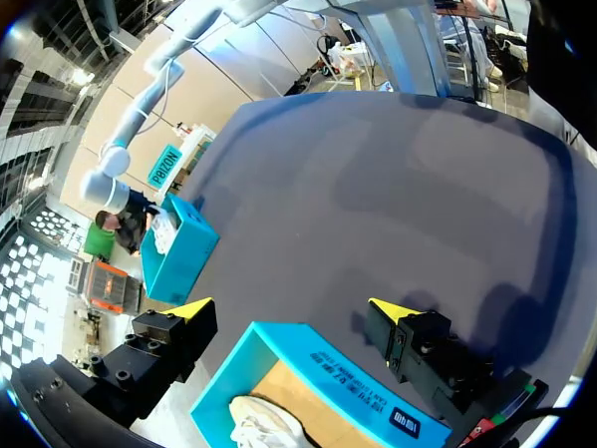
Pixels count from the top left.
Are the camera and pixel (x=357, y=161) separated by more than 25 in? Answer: no
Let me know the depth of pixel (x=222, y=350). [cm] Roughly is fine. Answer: approximately 46 cm
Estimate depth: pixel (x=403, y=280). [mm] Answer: approximately 313 mm
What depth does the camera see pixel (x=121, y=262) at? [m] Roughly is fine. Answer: approximately 3.53 m
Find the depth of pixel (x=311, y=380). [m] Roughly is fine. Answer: approximately 0.20 m
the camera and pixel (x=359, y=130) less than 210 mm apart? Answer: no
